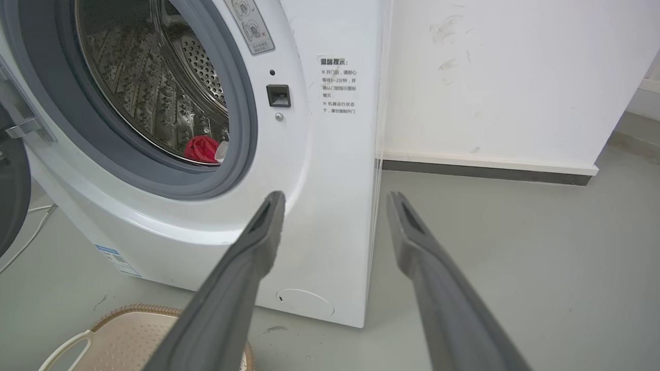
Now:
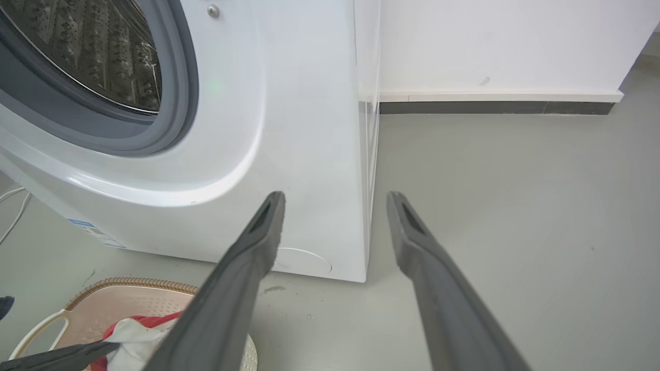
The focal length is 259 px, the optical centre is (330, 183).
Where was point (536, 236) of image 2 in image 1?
[520, 294]
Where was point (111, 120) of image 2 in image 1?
[164, 166]
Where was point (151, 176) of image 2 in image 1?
[191, 216]
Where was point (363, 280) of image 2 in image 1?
[361, 325]
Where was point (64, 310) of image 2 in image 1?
[89, 331]
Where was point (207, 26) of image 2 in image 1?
[273, 123]
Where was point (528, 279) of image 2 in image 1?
[512, 334]
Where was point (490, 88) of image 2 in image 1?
[481, 156]
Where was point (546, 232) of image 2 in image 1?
[529, 291]
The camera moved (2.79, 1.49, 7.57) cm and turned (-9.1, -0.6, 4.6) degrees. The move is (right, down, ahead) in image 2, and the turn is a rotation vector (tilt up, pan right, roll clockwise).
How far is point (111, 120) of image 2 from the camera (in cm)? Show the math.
Match in image 1: (164, 166)
Lens distortion: too large to triangulate
Depth ≈ 35.9 cm
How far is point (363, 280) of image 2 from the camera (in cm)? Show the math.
Match in image 1: (361, 325)
Lens distortion: small
Without the rotation = (361, 325) rotated by (9.1, 0.6, -4.6) degrees = (371, 273)
Parallax in x = 371 - 363 = 8 px, too small to triangulate
Depth ≈ 46.5 cm
